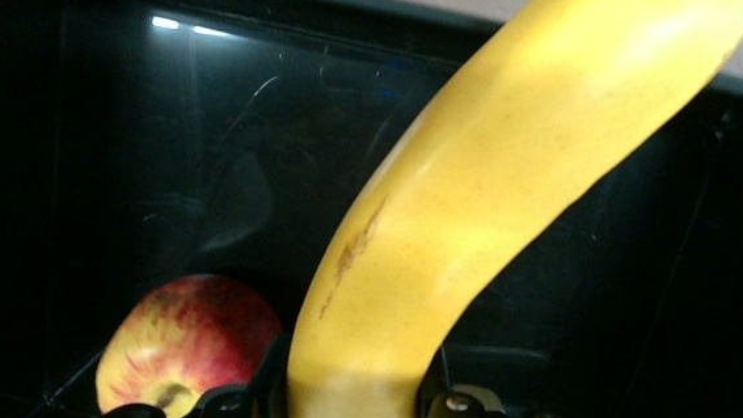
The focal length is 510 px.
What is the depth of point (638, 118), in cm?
9.3
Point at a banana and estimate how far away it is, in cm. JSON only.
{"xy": [633, 29], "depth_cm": 8.8}
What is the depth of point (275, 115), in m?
0.23
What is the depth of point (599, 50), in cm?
8.9
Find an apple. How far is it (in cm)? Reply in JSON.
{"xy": [198, 334], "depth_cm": 18.9}
